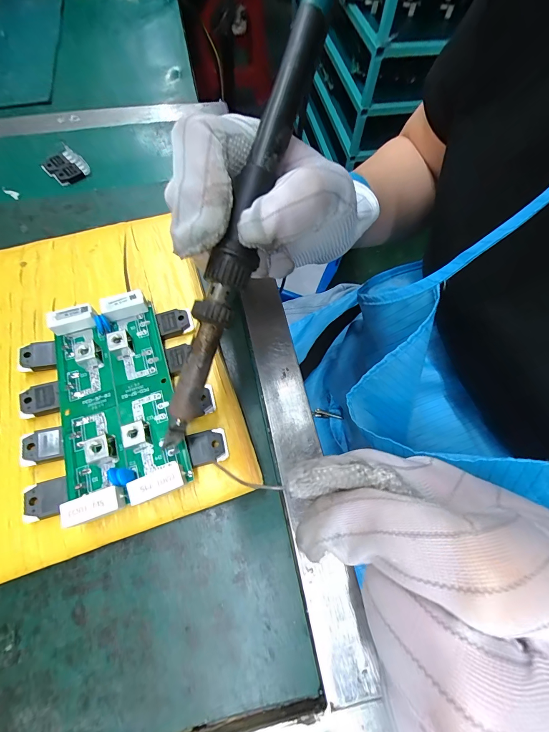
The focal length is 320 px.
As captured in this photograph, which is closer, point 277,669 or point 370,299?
point 277,669

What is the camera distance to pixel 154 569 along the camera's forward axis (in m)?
0.15

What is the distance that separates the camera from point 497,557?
0.219 feet

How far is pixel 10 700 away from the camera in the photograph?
0.13 m

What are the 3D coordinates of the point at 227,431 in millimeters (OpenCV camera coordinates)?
(-24, 33, 160)

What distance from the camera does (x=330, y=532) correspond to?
9.1cm

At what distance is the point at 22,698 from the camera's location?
0.13 meters

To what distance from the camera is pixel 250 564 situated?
0.489ft

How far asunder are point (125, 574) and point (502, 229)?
0.23 m

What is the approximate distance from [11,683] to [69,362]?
13.6cm

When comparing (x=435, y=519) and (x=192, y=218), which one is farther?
(x=192, y=218)

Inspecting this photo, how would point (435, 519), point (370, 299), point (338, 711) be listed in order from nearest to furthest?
point (435, 519) < point (338, 711) < point (370, 299)

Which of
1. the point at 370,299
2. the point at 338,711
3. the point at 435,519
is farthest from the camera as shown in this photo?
the point at 370,299

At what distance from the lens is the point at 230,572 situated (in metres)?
0.15

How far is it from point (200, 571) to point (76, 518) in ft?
0.20

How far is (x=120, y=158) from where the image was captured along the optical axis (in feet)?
0.88

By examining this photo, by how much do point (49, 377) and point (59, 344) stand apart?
0.062 feet

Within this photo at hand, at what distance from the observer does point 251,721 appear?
12.8 centimetres

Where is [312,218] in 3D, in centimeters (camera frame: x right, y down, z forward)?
(1.6, -6.2, 13.4)

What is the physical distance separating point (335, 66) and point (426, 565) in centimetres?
136.9

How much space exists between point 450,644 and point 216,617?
112 mm

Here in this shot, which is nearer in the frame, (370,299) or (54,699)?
(54,699)

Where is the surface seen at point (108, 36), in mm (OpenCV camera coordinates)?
(-192, -382, 370)
